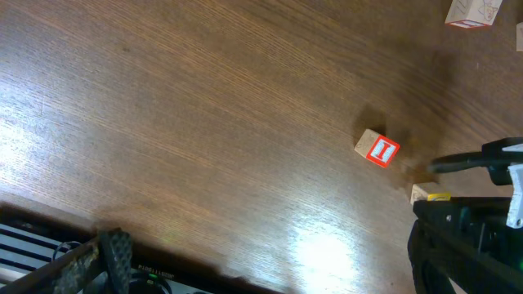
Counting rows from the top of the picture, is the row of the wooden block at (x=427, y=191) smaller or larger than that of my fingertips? smaller
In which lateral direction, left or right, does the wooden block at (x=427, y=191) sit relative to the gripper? right
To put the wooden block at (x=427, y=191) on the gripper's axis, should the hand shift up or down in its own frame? down
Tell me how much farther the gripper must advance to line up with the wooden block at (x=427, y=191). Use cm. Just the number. 20.6
